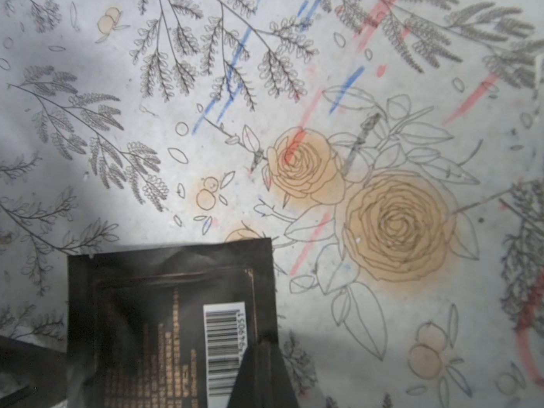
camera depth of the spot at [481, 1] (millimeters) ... 104
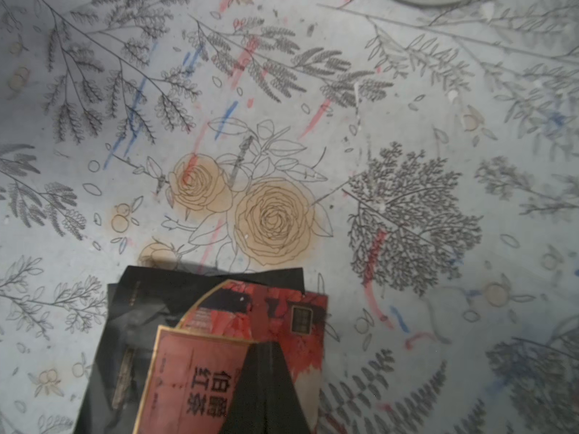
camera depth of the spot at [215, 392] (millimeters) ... 91
